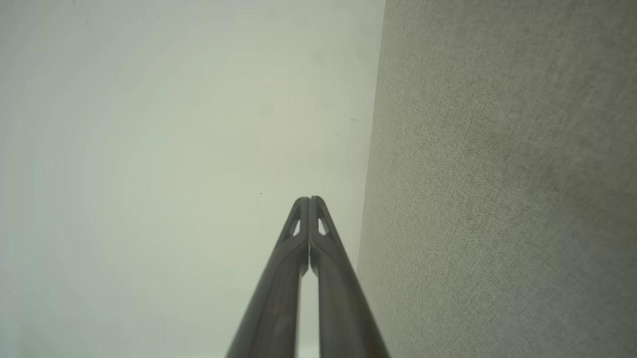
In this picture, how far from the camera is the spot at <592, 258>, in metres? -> 0.103 metres
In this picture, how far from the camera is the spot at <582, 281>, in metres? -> 0.107 metres
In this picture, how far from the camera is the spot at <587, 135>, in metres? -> 0.103 metres
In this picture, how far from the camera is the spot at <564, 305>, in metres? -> 0.116 metres
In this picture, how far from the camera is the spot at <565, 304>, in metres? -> 0.115 metres
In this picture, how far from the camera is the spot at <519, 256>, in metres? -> 0.140 metres
